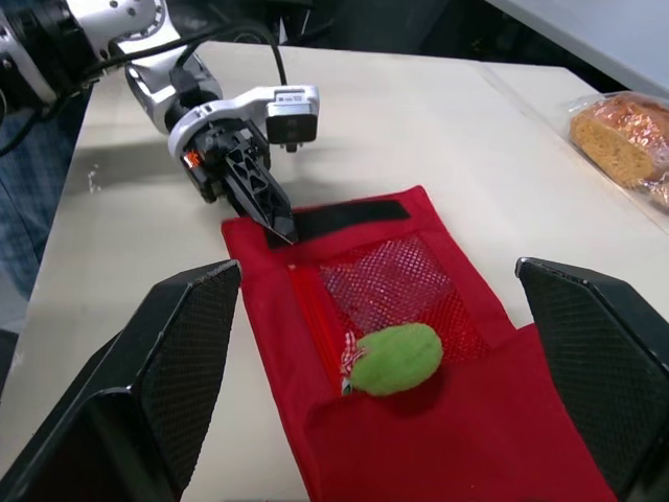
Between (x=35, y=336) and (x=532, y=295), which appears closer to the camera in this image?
(x=532, y=295)

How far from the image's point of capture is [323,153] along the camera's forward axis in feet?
1.374

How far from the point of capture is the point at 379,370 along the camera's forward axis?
0.228 meters

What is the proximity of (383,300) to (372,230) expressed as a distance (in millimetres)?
69

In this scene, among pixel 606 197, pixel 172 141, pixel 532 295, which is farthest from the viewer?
pixel 606 197

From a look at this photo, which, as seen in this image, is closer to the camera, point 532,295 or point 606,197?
point 532,295

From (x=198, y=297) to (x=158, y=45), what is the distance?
307 mm

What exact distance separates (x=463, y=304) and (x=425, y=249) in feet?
0.187

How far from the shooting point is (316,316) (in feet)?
0.911

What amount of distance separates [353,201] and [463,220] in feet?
0.358

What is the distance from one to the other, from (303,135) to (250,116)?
46 millimetres

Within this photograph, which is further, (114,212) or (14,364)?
(114,212)

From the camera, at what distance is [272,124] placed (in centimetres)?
32.2

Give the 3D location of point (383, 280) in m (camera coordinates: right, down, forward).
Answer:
(0.035, 0.023, 0.303)

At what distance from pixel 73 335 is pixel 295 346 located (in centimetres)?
13.7

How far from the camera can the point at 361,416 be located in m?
0.229

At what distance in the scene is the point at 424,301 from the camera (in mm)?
295

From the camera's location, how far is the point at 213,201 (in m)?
0.330

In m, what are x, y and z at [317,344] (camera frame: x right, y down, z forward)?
(-0.012, 0.061, 0.262)

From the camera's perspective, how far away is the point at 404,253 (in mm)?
325

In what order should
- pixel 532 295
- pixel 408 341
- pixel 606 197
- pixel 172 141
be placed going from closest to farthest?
pixel 532 295
pixel 408 341
pixel 172 141
pixel 606 197

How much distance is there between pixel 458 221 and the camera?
0.382 m

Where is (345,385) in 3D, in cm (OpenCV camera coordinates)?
(0.6, 7.9, 23.6)
